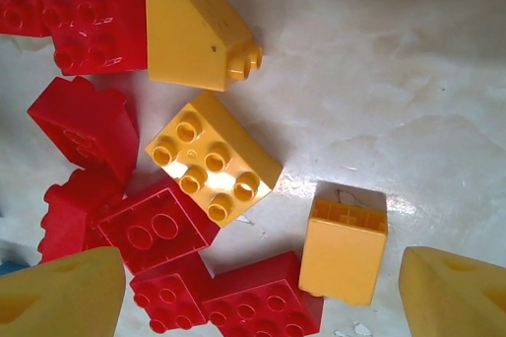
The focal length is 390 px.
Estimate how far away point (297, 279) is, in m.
0.17
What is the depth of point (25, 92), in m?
0.19
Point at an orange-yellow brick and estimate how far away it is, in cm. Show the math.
Position in the image: (344, 248)
Edge pixels: (331, 297), (353, 206)
Size in pixels = √((353 − 331)² + (297 − 206)²) = 94 px
Real size ≈ 4.1 cm
Distance = focal length × real size / size in pixels = 390 × 4.1 / 94 = 17.0 cm
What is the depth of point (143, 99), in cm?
17.6
